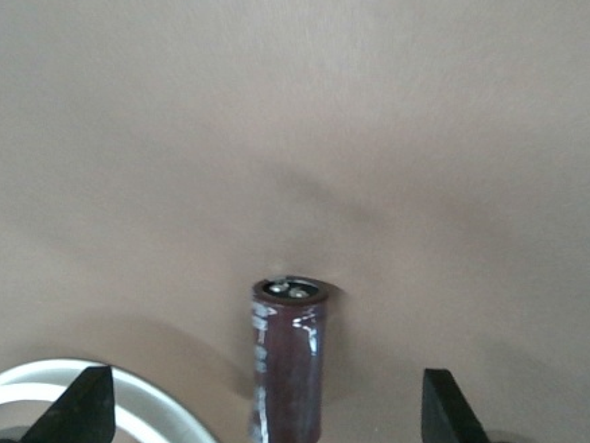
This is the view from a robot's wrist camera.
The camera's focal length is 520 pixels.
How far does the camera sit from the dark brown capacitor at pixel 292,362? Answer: Approximately 7.7 inches.
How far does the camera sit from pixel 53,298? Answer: Approximately 9.4 inches.
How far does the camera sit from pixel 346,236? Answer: Approximately 8.0 inches.
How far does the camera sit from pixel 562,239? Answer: Approximately 7.3 inches.
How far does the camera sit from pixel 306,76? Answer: Approximately 7.6 inches.
